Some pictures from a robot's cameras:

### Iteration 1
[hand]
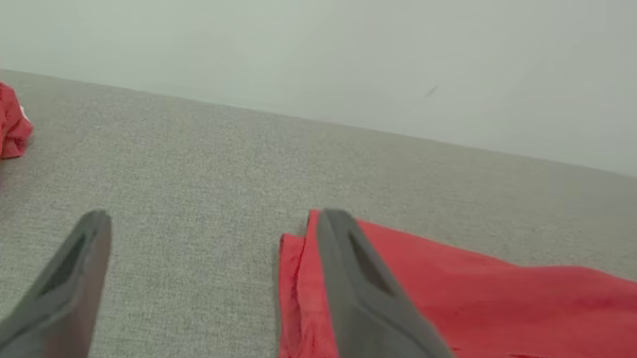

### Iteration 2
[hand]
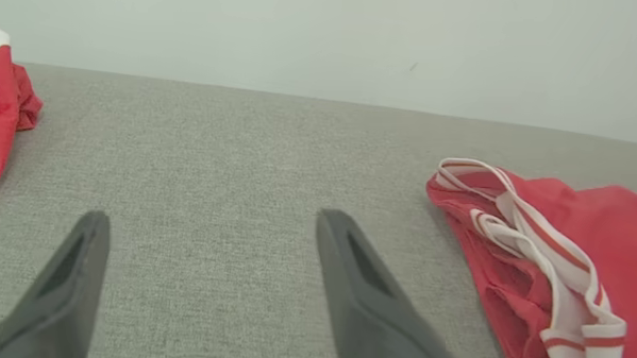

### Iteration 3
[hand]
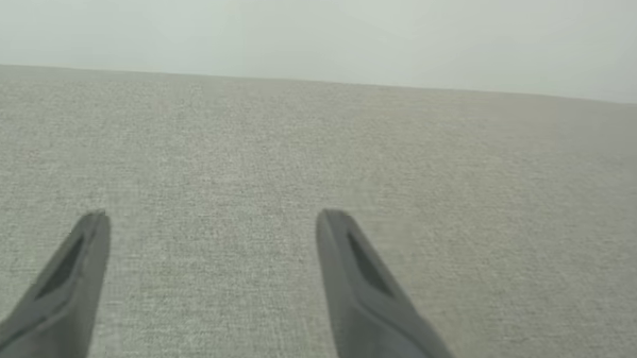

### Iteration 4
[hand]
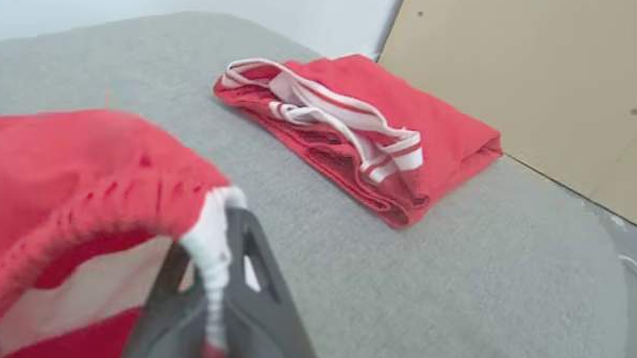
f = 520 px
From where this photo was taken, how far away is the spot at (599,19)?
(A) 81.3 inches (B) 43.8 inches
(B) 43.8 inches
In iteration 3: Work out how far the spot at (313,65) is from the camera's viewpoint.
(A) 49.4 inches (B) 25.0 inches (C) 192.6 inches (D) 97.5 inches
(B) 25.0 inches
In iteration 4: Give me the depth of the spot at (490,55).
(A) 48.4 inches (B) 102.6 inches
(A) 48.4 inches
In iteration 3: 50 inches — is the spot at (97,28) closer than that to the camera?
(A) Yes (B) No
(A) Yes
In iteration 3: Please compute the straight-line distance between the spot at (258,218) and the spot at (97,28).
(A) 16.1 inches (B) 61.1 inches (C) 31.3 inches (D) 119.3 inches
(A) 16.1 inches
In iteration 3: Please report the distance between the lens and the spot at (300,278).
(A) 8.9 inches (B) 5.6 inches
(A) 8.9 inches
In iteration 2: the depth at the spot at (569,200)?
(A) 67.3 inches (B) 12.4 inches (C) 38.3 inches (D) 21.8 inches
(B) 12.4 inches
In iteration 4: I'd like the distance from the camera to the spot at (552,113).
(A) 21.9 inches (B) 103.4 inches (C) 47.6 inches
(C) 47.6 inches
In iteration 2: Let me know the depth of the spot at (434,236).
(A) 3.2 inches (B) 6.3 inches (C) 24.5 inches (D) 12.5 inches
(D) 12.5 inches
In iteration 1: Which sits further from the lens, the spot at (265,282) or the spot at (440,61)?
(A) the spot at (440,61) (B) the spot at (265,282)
(A) the spot at (440,61)
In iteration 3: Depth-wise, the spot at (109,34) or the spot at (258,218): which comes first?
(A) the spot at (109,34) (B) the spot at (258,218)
(B) the spot at (258,218)
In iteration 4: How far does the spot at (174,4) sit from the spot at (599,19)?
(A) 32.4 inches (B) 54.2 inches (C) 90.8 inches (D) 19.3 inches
(A) 32.4 inches
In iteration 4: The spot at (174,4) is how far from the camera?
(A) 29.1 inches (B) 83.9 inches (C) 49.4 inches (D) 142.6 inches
(A) 29.1 inches
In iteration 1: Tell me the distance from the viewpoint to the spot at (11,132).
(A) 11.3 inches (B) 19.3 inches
(A) 11.3 inches
